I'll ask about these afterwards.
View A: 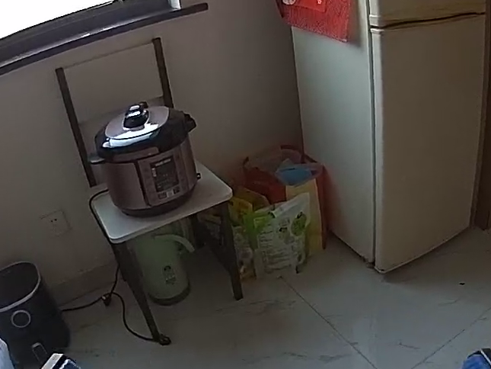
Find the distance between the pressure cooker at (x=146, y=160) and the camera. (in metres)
1.23 m or so.

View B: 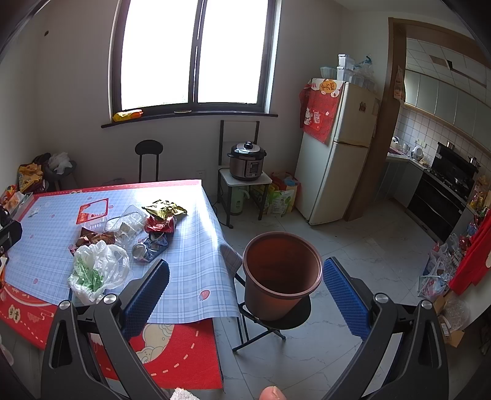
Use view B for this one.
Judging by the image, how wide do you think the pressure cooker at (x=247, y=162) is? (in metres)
Maybe 0.28 m.

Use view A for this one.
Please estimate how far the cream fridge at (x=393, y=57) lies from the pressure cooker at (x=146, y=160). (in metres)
~0.73 m

